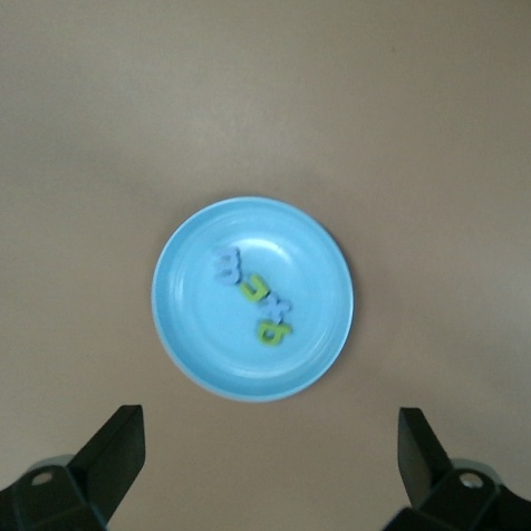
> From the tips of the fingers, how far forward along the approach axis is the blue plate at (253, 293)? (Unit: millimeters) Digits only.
271
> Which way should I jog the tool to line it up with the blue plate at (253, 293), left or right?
left
